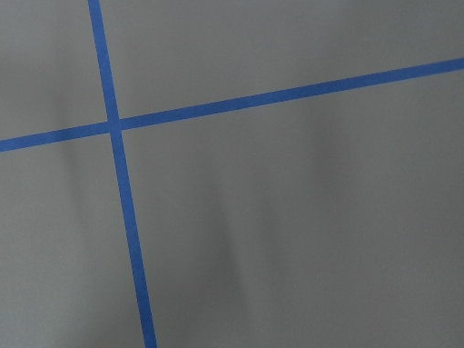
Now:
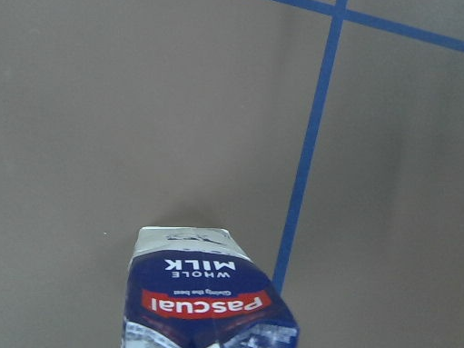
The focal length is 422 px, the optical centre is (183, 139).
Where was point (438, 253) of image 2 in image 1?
[306, 314]
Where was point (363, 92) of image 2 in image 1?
[168, 191]
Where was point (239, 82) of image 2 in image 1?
[46, 235]
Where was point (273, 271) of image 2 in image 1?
out of view
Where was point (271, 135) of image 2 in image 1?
[97, 272]
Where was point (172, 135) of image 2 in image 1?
[4, 314]
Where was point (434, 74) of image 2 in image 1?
[230, 141]
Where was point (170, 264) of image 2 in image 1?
out of view
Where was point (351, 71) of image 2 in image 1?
[149, 176]
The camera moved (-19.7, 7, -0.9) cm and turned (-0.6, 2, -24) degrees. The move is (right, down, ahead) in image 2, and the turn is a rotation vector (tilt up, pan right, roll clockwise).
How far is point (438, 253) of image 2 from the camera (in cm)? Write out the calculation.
Match in image 1: (306, 314)
Lens distortion: small
Without the rotation = (306, 314) rotated by (0.6, -2, 24) degrees = (210, 339)
Disparity in x = 210 − 438 = -228 px
Pixels from centre = 210 − 183 = 27 px
Depth = (focal length × move right − pixels from centre × move ahead) ÷ disparity = (422 × (-19.7) − 27 × (-0.9)) ÷ (-228) = (-8313.4 − (-24.3)) ÷ (-228) = -8289.1 ÷ (-228) = 36.4 cm
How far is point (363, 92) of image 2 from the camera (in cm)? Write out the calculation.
Match in image 1: (168, 191)
Lens distortion: small
Without the rotation = (168, 191) rotated by (0.6, -2, 24) degrees = (135, 173)
Disparity in x = 135 − 363 = -228 px
Pixels from centre = 135 − 183 = -48 px
Depth = (focal length × move right − pixels from centre × move ahead) ÷ disparity = (422 × (-19.7) − (-48) × (-0.9)) ÷ (-228) = (-8313.4 − 43.2) ÷ (-228) = -8356.6 ÷ (-228) = 36.7 cm
